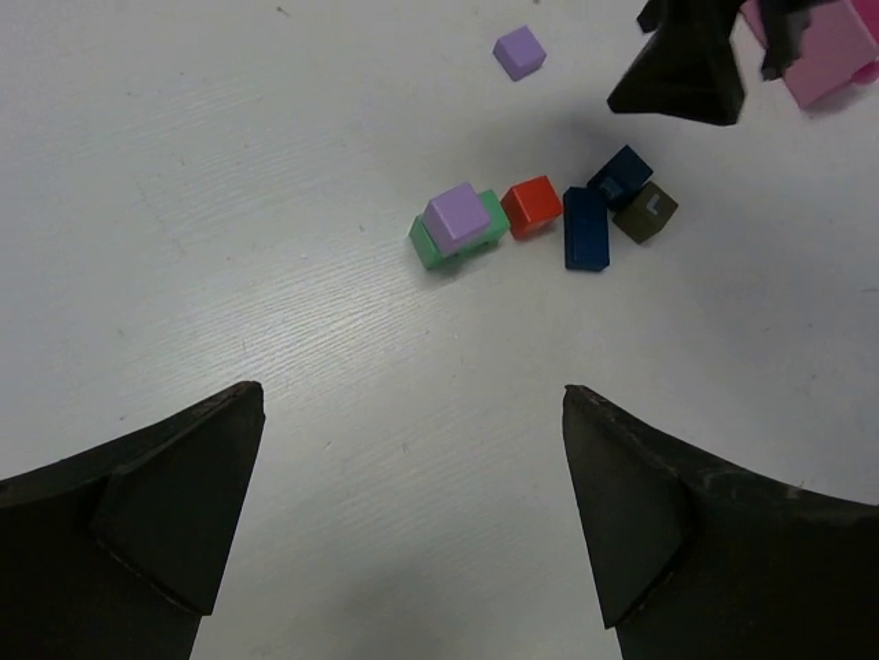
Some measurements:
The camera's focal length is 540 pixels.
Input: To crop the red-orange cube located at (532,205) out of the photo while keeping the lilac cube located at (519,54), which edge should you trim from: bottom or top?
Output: bottom
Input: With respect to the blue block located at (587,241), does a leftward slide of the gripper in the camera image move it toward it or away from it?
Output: away from it
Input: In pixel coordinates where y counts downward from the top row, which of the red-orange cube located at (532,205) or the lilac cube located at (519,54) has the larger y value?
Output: the red-orange cube
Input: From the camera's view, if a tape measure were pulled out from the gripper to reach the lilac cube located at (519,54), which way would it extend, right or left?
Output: right
